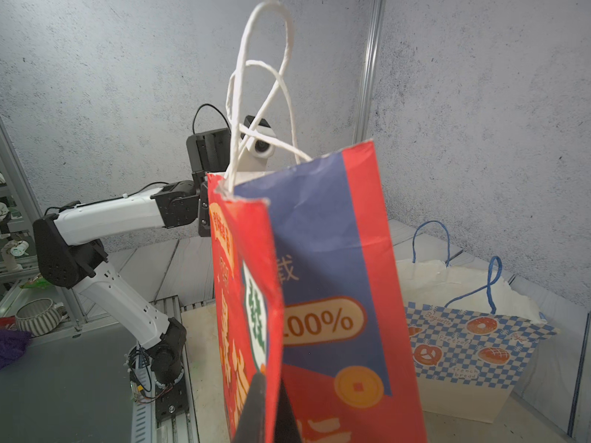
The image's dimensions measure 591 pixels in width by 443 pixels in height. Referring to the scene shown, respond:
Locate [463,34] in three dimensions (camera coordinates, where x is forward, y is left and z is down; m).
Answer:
(0.643, -0.380, -0.399)

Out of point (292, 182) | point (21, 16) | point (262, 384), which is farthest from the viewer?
point (21, 16)

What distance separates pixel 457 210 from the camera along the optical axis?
0.71 meters

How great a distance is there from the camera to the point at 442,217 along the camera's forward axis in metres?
0.75

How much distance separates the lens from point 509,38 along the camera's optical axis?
579 millimetres

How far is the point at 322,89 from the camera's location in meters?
0.81

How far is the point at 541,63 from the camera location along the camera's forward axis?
54.4cm

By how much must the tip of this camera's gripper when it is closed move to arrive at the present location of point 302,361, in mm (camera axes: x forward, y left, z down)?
(10, -12, -2)

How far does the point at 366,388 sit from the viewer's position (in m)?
0.10

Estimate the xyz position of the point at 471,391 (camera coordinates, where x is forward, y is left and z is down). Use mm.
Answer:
(523, -349, 319)

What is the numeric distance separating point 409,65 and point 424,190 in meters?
0.33

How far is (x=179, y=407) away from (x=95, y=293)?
29.7 centimetres

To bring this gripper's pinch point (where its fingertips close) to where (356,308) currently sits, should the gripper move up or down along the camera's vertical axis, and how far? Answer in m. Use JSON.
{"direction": "up", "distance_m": 0.023}

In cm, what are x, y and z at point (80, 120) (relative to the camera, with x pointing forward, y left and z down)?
(53.3, 49.8, -21.8)

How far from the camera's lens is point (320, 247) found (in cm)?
9.8

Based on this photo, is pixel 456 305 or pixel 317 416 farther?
pixel 456 305

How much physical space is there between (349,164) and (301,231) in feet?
0.10

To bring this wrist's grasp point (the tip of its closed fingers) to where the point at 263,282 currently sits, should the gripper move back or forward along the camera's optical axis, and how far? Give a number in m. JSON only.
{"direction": "back", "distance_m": 0.018}

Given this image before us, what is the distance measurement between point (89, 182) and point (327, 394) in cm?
73.7

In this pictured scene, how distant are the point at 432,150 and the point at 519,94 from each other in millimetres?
194

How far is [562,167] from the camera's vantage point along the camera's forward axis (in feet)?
1.77

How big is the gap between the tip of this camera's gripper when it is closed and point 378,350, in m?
0.05

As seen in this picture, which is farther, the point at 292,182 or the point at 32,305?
the point at 32,305

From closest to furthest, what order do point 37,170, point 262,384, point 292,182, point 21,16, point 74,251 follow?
point 262,384 < point 292,182 < point 74,251 < point 21,16 < point 37,170

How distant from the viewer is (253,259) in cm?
7.8

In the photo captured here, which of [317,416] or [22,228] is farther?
[22,228]

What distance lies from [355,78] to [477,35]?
31.1 centimetres
